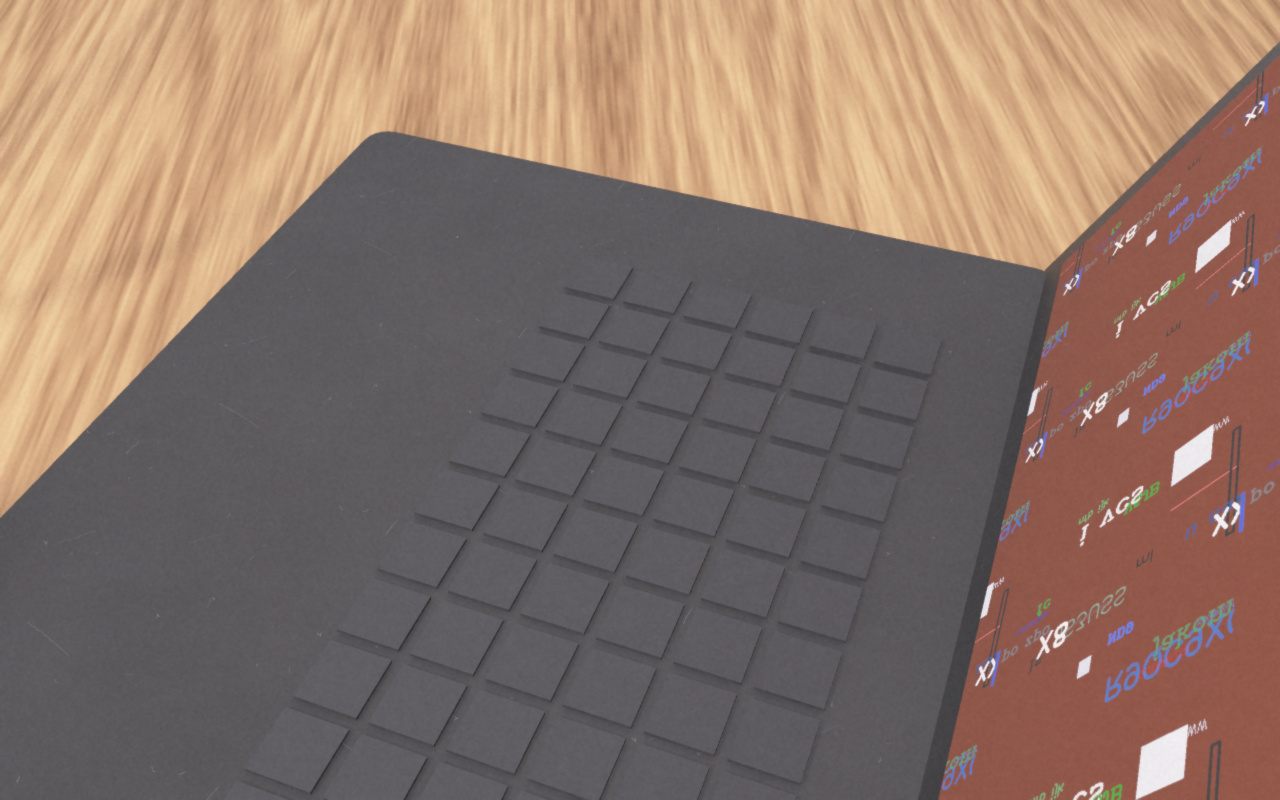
The range from the camera to pixel [968, 533] is 316 mm.
The camera is separated from pixel [611, 326] by 371 mm.
In this image, the depth of pixel [1015, 292] is roughly 382 mm.
Looking through the camera, pixel [794, 7] is about 535 mm away.
Between pixel [8, 504] and pixel [1077, 466], the object deeper in the scene is pixel [8, 504].
From pixel [8, 504] to pixel [968, 533] it is 251 mm.
From where the picture was taken, pixel [351, 413] is about 348 mm away.
